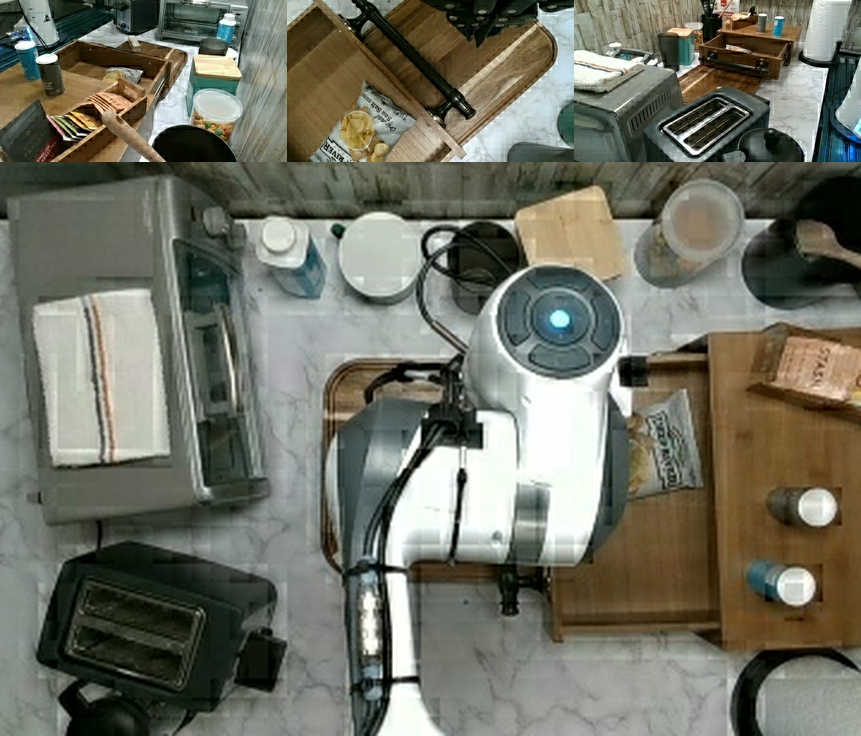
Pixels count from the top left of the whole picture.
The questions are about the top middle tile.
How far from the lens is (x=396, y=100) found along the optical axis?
0.41 m

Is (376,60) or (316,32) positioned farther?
(316,32)

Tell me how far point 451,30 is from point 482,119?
19.7 cm

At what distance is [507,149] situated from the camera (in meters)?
0.41

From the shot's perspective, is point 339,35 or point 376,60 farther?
point 339,35

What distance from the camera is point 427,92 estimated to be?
1.403 feet

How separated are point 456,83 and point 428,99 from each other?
66 millimetres

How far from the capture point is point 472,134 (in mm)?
411

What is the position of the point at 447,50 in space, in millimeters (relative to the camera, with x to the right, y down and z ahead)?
(30, -61, 442)

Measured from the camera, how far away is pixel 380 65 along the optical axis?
35.4 cm

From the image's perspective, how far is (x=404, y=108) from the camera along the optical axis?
1.349 feet

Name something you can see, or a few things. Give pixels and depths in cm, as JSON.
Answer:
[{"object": "chip bag", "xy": [365, 131], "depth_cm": 35.6}]

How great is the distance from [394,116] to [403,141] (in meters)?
0.07

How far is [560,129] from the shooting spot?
1.346ft

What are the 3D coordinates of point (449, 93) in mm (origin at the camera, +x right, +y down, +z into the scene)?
(28, 25, 358)

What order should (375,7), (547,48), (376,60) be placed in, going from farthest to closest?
1. (547,48)
2. (375,7)
3. (376,60)

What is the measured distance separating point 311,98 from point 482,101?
344 mm

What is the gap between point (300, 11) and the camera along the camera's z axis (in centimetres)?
46.9
